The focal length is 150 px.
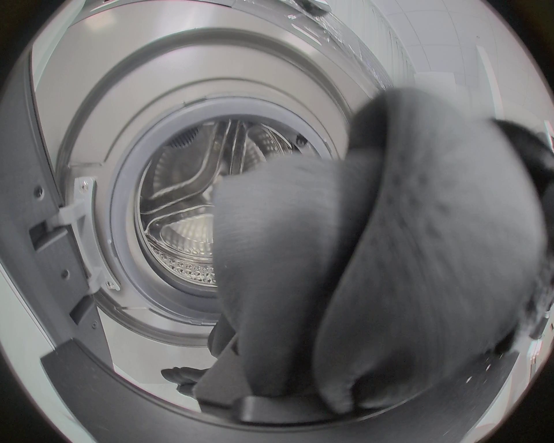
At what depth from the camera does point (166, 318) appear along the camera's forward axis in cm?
16.4

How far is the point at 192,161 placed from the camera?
1.172 ft

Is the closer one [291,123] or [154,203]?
[291,123]

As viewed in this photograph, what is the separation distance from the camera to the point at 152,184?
13.05 inches

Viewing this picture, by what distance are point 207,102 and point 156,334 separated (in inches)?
12.55

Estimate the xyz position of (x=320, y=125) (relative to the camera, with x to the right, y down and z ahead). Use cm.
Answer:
(5.9, -12.8, 17.6)

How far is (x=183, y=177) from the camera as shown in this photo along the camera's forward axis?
0.358 metres

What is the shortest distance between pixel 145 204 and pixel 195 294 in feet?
0.992

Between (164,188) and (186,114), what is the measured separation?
1.103 ft

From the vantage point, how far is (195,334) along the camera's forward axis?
19.9 cm

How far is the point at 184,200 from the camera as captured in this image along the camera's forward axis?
1.254 ft

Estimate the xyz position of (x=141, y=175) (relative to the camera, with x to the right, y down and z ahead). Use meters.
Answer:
(-0.124, -0.041, 0.106)

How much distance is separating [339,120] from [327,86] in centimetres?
5.1

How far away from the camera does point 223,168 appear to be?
404mm

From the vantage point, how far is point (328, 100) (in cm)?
16.2

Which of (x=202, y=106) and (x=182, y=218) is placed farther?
(x=182, y=218)

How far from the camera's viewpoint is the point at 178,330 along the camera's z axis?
0.179 m

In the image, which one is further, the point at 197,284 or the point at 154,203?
the point at 154,203

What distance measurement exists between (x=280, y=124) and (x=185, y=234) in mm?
416

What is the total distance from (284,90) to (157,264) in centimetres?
29.3

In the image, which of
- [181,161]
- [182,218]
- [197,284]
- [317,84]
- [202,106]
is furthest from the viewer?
[182,218]

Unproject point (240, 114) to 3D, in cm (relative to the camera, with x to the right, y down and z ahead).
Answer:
(-3.5, -10.4, 12.7)

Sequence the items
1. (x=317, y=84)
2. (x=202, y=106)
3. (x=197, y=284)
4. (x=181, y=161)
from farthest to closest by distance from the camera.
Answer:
1. (x=181, y=161)
2. (x=197, y=284)
3. (x=317, y=84)
4. (x=202, y=106)
